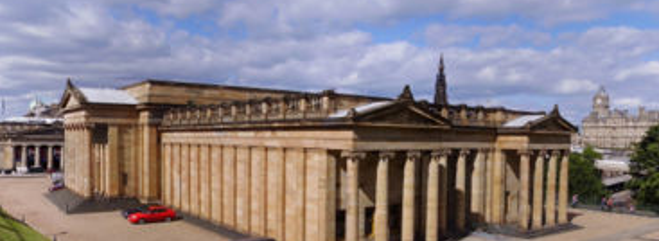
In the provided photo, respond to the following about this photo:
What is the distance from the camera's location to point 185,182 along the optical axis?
130 ft

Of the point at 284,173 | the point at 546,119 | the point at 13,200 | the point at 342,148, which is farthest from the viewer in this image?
the point at 13,200

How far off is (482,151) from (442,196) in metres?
5.00

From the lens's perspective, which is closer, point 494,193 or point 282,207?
point 282,207

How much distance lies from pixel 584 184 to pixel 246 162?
146ft

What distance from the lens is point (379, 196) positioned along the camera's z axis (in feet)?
81.0

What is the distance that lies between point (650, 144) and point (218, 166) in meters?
45.5

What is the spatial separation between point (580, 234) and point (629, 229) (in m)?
5.24

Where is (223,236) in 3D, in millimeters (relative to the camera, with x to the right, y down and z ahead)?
(-7246, 7913, 32403)

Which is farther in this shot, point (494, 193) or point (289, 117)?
point (494, 193)

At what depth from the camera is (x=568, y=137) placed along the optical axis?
36449 millimetres

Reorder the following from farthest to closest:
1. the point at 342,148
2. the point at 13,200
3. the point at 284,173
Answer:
the point at 13,200 > the point at 284,173 > the point at 342,148

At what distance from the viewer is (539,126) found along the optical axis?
3461 cm

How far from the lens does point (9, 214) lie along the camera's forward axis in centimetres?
3645

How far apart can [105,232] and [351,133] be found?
67.1 ft

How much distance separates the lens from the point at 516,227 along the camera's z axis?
3496 centimetres

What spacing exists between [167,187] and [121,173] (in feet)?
16.7

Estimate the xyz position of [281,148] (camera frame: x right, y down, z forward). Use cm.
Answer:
(-288, 166, 2827)

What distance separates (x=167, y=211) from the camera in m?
37.7

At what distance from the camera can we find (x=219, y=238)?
1256 inches

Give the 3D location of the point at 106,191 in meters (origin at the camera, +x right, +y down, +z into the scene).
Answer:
(-20.72, 6.61, 44.01)

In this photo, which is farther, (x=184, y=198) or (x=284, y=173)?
(x=184, y=198)

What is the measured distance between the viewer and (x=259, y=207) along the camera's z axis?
3088 cm
